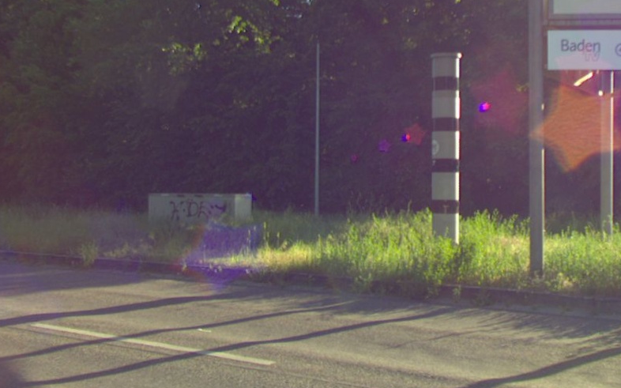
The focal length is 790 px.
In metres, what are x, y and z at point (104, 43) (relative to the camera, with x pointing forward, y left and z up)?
(35.64, 9.39, 6.66)

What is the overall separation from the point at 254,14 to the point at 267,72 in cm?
361

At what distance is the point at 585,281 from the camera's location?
878 cm

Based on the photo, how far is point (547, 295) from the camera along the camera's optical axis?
8444 mm

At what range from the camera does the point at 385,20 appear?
3217 cm

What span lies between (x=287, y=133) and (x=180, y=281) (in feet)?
73.6

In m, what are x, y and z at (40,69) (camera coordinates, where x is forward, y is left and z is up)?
(42.59, 14.66, 6.56)

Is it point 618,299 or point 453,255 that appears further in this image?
point 453,255

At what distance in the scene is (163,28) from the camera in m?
34.3

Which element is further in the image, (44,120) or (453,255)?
(44,120)

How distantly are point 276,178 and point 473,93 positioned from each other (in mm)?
9128

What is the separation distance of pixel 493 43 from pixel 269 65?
12136 millimetres

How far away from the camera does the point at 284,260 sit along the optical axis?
430 inches

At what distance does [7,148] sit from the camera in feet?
132

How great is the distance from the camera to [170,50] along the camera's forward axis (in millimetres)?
32443

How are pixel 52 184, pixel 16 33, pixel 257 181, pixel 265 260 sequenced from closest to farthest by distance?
1. pixel 265 260
2. pixel 257 181
3. pixel 52 184
4. pixel 16 33

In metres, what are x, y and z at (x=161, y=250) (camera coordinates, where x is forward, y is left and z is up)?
(13.64, 2.56, -0.93)

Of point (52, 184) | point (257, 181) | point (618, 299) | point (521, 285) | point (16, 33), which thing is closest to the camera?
point (618, 299)

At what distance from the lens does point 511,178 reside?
91.5 ft

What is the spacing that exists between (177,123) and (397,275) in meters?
25.6

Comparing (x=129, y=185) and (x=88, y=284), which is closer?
(x=88, y=284)

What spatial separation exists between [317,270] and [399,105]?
20222 mm

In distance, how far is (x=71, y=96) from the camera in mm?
39431
